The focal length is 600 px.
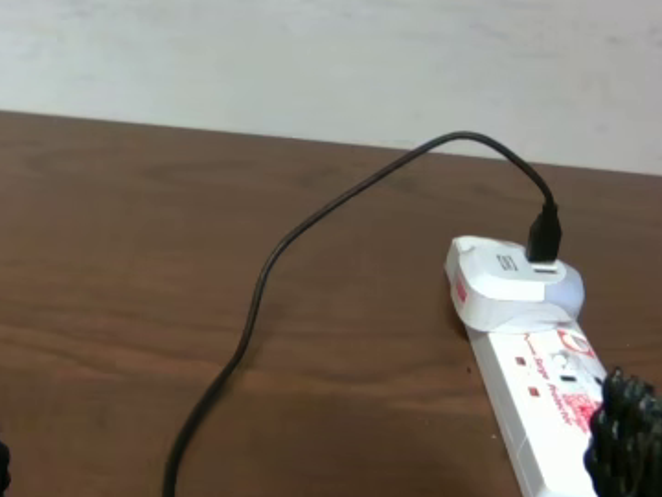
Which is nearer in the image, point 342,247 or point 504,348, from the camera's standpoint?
point 504,348

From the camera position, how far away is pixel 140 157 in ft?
1.759

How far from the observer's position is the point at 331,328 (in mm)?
372

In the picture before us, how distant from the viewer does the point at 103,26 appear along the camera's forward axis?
1.781ft

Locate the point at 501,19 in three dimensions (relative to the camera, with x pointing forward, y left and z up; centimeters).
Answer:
(55.8, -15.6, 21.2)

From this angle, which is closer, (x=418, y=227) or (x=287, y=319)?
(x=287, y=319)

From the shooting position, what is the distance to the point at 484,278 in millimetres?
345

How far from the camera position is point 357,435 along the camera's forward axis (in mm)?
306

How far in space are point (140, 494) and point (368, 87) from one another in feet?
1.439

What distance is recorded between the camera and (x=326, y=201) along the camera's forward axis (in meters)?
0.503

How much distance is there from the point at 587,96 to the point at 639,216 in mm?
132

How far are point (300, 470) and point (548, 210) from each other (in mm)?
196

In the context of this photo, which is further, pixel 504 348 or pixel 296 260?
pixel 296 260

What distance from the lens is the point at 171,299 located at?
376mm

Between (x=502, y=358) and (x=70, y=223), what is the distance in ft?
1.031

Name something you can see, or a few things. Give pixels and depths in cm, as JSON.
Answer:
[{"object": "socket", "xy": [547, 394], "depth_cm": 31.4}]

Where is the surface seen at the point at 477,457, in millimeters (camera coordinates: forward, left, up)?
(304, -72, -103)

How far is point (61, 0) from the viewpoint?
1.734ft
